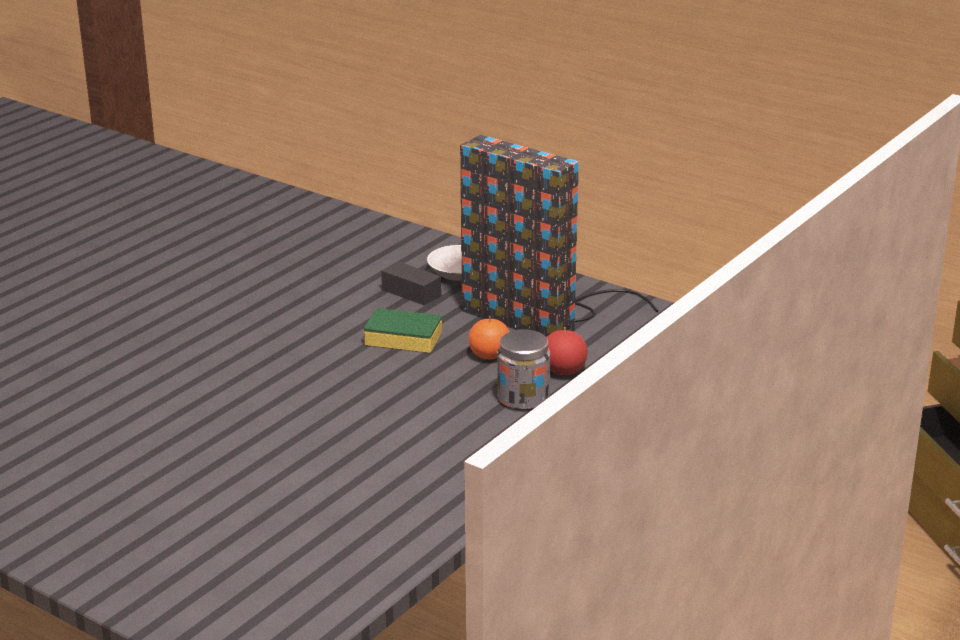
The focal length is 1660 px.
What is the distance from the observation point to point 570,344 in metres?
2.499

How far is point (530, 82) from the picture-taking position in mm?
5727

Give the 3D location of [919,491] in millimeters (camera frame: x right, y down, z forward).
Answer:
(891, 347, 3372)

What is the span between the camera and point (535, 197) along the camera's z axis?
253.2cm

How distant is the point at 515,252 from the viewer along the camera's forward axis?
260.0cm

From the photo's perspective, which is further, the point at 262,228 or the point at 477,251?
the point at 262,228

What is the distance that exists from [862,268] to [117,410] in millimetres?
1088

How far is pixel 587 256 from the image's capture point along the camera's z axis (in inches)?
177.90

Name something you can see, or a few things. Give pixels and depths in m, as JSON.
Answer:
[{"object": "block", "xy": [411, 283], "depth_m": 2.737}, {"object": "sponge", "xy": [403, 330], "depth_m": 2.597}]

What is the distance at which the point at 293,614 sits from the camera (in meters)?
2.025

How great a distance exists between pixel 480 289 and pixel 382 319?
0.554 ft

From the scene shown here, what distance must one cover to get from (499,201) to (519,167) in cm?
7.6

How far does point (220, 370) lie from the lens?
100.50 inches

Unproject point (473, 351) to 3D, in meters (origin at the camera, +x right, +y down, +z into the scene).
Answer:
(-0.010, 0.049, 2.568)

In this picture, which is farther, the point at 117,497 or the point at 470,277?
the point at 470,277

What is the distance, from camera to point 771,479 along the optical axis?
210.3cm

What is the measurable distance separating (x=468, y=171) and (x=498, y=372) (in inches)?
13.68

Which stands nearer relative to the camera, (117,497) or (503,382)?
(117,497)
